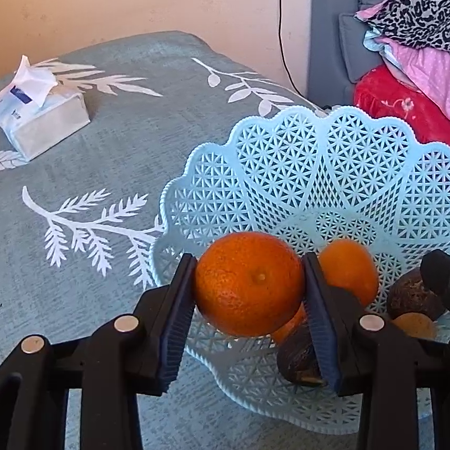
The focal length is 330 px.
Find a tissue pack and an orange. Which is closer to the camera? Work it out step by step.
Tissue pack: pixel (37, 112), depth ≈ 27.7 cm
Orange: pixel (247, 279), depth ≈ 9.8 cm
Comparison: 9.8 < 27.7
Closer to the camera: orange
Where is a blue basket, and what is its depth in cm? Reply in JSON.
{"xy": [306, 179], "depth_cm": 24.8}
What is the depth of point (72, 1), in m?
0.835
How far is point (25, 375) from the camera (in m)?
0.051
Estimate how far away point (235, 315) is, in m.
0.096
